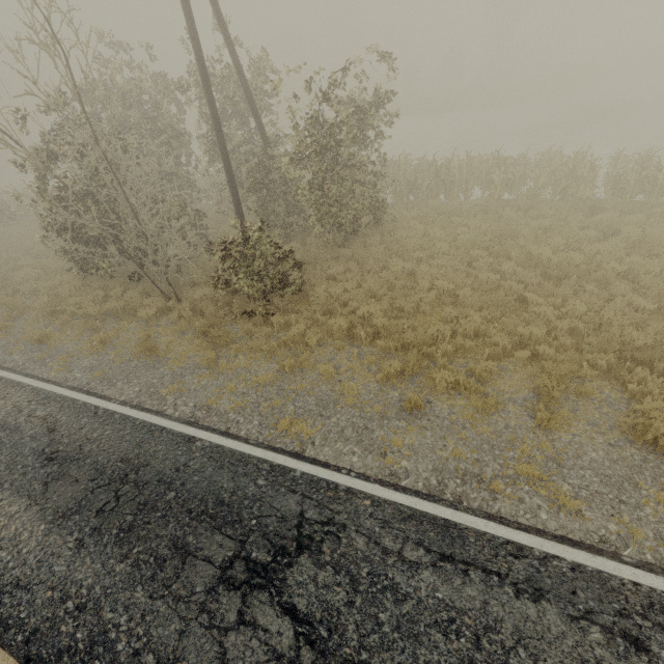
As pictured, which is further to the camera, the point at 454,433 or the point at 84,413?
the point at 84,413

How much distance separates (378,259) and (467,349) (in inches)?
198

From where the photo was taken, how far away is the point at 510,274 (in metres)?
9.84

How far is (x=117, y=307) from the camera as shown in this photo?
10.7 metres

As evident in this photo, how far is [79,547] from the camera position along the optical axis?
5203mm

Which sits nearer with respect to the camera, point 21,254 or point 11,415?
point 11,415

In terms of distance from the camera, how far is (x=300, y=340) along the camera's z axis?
887 centimetres

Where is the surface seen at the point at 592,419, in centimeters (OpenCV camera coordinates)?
(471, 158, 600)

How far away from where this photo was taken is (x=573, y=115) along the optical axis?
89.6 feet

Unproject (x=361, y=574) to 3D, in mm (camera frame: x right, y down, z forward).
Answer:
(398, 3258, 4465)

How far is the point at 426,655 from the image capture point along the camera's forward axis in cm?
377

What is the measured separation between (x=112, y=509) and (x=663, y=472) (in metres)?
8.92

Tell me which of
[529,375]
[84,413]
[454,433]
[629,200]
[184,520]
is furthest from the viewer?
[629,200]

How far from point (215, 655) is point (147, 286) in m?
11.3

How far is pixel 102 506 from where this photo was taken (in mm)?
5699

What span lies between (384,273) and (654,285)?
6725 millimetres

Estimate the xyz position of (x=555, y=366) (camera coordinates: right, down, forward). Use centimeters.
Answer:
(465, 72, 690)

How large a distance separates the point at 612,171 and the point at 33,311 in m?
23.5

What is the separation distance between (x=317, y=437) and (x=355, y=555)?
221 cm

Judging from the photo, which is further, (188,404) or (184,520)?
(188,404)

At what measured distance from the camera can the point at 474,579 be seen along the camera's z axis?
4277mm

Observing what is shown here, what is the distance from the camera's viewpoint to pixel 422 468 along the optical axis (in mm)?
5699

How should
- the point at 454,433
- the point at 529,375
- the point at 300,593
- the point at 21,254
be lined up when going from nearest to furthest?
the point at 300,593 → the point at 454,433 → the point at 529,375 → the point at 21,254
